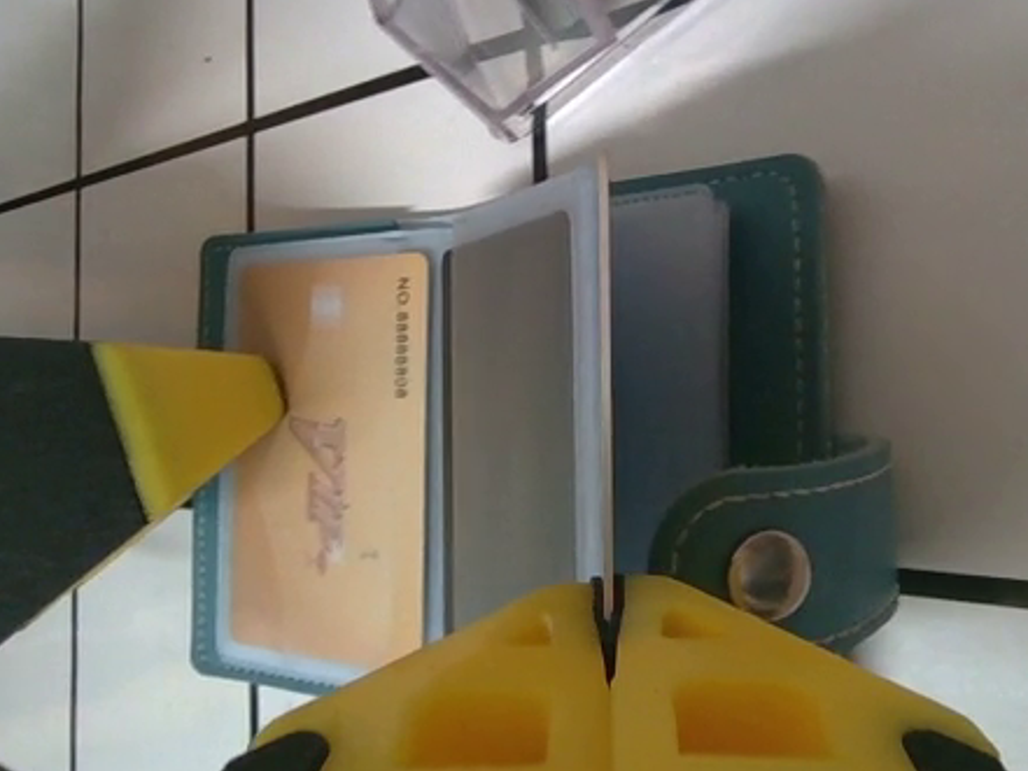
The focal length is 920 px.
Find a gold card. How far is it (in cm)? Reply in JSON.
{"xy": [329, 494], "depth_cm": 19.6}
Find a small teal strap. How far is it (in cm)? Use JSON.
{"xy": [833, 501], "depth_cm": 11.5}
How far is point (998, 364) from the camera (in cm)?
12.9
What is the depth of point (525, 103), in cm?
17.9
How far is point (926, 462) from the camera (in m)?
0.135
